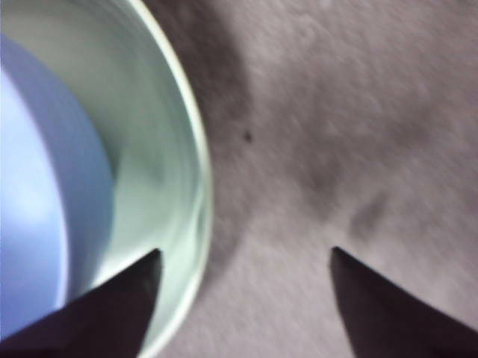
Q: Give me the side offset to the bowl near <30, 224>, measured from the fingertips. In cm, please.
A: left by 10.2 cm
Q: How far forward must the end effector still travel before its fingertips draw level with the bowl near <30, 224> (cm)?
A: 3.7 cm
